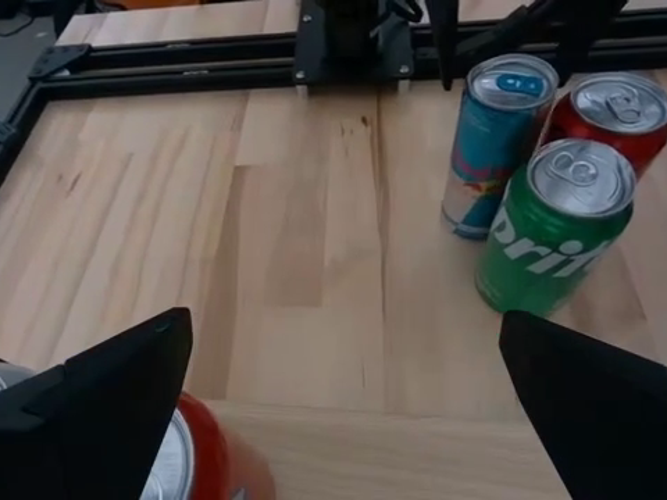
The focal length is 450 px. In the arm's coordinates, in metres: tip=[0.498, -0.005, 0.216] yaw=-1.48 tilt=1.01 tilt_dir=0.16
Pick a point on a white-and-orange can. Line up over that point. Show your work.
White-and-orange can: at (210, 467)
Where the gripper would land: (366, 480)
Error right in the image ≈ -0.050 m
Error up in the image ≈ -0.017 m, after correcting for the viewing angle (in raw pixels, the point is above the landing spot)
Image right, in the arm's axes = (cos(yaw), sin(yaw)) = (cos(-1.48), sin(-1.48)) = (0.091, -0.996)
Image up, in the arm's axes = (-sin(yaw), cos(yaw)) = (0.996, 0.091)
Move = error right * image right + error up * image up = -0.050 * (0.091, -0.996) + (-0.017) * (0.996, 0.091) = (-0.021, 0.048) m
Target = tip + move = (0.498, -0.005) + (-0.021, 0.048) = (0.477, 0.043) m
Distance to move = sqrt((-0.021)^2 + 0.048^2) = 0.052 m
Already lined up (within 0.02 m)? 0.052 >= 0.02, so no
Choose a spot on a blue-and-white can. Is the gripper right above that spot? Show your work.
Blue-and-white can: at (509, 92)
Where the gripper would land: (366, 480)
Error right in the image ≈ 0.101 m
Error up in the image ≈ 0.187 m
Image right, in the arm's axes = (cos(yaw), sin(yaw)) = (cos(-1.48), sin(-1.48)) = (0.091, -0.996)
Image up, in the arm's axes = (-sin(yaw), cos(yaw)) = (0.996, 0.091)
Move = error right * image right + error up * image up = 0.101 * (0.091, -0.996) + 0.187 * (0.996, 0.091) = (0.195, -0.084) m
Target = tip + move = (0.498, -0.005) + (0.195, -0.084) = (0.693, -0.089) m
Distance to move = sqrt(0.195^2 + (-0.084)^2) = 0.212 m
Lined up (within 0.02 m)? 0.212 >= 0.02, so no
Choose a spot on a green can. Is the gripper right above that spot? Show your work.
Green can: at (564, 213)
Where the gripper would land: (366, 480)
Error right in the image ≈ 0.111 m
Error up in the image ≈ 0.104 m
Image right, in the arm's axes = (cos(yaw), sin(yaw)) = (cos(-1.48), sin(-1.48)) = (0.091, -0.996)
Image up, in the arm's axes = (-sin(yaw), cos(yaw)) = (0.996, 0.091)
Move = error right * image right + error up * image up = 0.111 * (0.091, -0.996) + 0.104 * (0.996, 0.091) = (0.114, -0.101) m
Target = tip + move = (0.498, -0.005) + (0.114, -0.101) = (0.612, -0.106) m
Distance to move = sqrt(0.114^2 + (-0.101)^2) = 0.152 m
Lined up (within 0.02 m)? 0.152 >= 0.02, so no
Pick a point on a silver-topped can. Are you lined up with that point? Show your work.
Silver-topped can: at (614, 111)
Where the gripper would land: (366, 480)
Error right in the image ≈ 0.160 m
Error up in the image ≈ 0.173 m
Image right, in the arm's axes = (cos(yaw), sin(yaw)) = (cos(-1.48), sin(-1.48)) = (0.091, -0.996)
Image up, in the arm's axes = (-sin(yaw), cos(yaw)) = (0.996, 0.091)
Move = error right * image right + error up * image up = 0.160 * (0.091, -0.996) + 0.173 * (0.996, 0.091) = (0.187, -0.144) m
Target = tip + move = (0.498, -0.005) + (0.187, -0.144) = (0.685, -0.149) m
Distance to move = sqrt(0.187^2 + (-0.144)^2) = 0.236 m
Lined up (within 0.02 m)? 0.236 >= 0.02, so no
